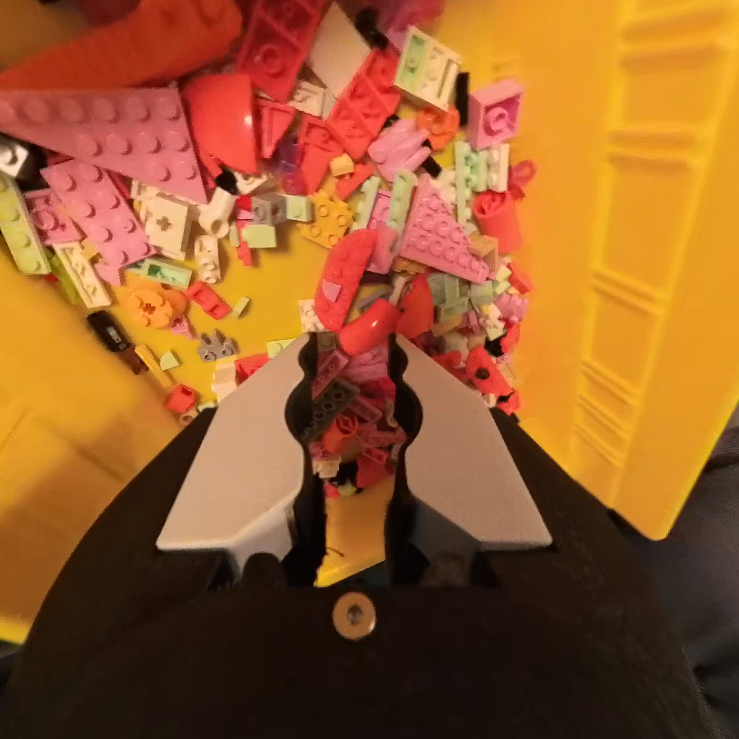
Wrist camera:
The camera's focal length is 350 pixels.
From the lens, the red curved brick near (366, 327) is about 6.1 inches away.
Comparing the spot at (116, 237) with the spot at (270, 454), the object at greater depth is the spot at (116, 237).
The scene depth at the spot at (35, 134) is 3.8 inches.
The distance between the lens and the spot at (447, 428) is 3.5 inches.
The spot at (116, 237) and the red curved brick near (366, 327) sit about 3.8 inches from each other.
The actual distance between the spot at (456, 480) and the spot at (447, 428) is close to 0.6 inches.
From where the picture was taken, the spot at (456, 480) is about 3.0 inches away.
From the lens, the spot at (151, 529) is about 2.5 inches away.
